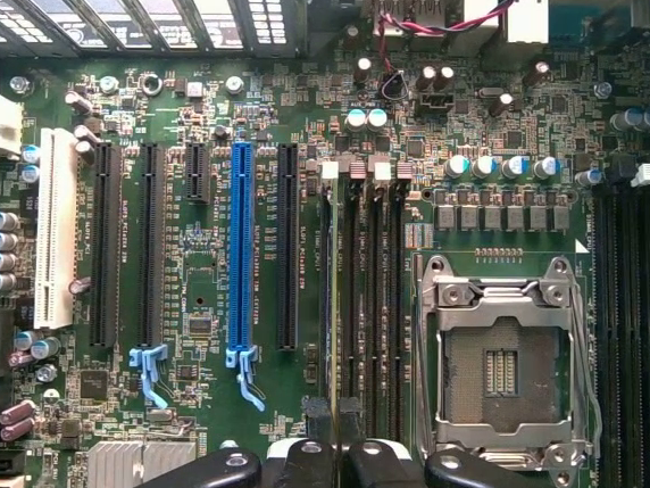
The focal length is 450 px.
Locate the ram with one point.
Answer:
(331, 290)

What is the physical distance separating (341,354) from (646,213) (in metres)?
0.153

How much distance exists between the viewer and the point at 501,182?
20.8cm

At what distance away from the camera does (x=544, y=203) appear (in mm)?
209

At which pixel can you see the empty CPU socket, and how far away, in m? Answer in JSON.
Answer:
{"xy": [506, 364], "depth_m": 0.203}

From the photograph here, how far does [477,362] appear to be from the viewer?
20.2 cm

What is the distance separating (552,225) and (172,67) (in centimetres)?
19.0

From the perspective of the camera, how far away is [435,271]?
0.205m

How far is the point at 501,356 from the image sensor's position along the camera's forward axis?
203 mm

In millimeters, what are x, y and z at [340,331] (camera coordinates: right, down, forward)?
(7, 39, 202)

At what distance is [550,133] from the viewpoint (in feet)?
0.690

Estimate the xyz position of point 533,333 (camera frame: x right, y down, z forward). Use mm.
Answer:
(94, 40, 203)

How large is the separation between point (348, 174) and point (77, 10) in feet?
0.414

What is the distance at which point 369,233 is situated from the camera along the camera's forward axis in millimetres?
203

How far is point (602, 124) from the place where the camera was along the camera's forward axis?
0.693 feet

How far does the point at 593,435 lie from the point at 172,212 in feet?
0.706
